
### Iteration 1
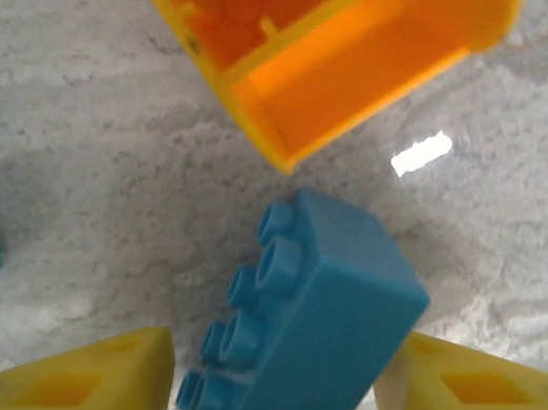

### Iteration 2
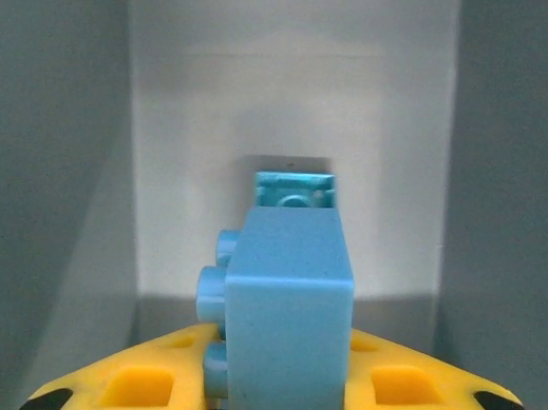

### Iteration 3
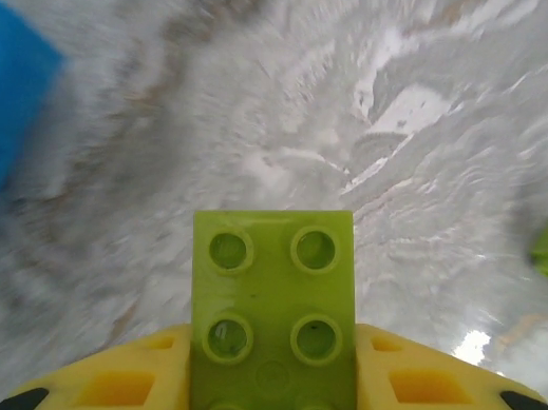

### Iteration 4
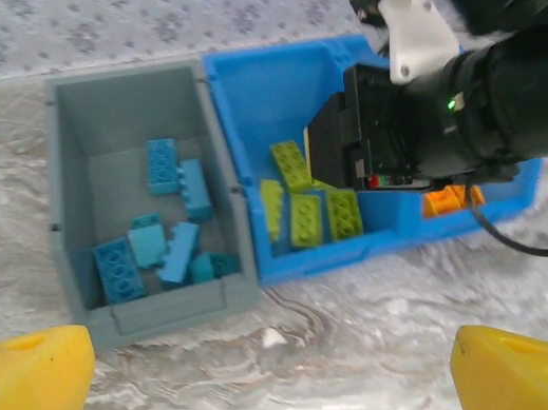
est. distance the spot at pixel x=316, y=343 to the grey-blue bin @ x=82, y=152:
32.0 centimetres.
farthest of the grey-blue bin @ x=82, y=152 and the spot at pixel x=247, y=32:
The spot at pixel x=247, y=32.
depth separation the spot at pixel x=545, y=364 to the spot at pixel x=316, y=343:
32.9 centimetres.
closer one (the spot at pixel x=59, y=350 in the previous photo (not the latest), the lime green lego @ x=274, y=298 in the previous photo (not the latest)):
The lime green lego @ x=274, y=298 in the previous photo (not the latest).
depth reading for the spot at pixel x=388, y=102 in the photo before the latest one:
18.2 centimetres.
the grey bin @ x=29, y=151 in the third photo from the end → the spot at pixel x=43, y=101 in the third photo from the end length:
1.4 centimetres.
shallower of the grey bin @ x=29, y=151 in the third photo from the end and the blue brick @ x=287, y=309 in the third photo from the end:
The blue brick.
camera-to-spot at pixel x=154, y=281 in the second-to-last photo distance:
17.5 centimetres.
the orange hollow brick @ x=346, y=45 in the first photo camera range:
7.1 centimetres.
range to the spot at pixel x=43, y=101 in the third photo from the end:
10.0 centimetres.
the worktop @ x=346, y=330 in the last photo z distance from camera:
41.0 centimetres.
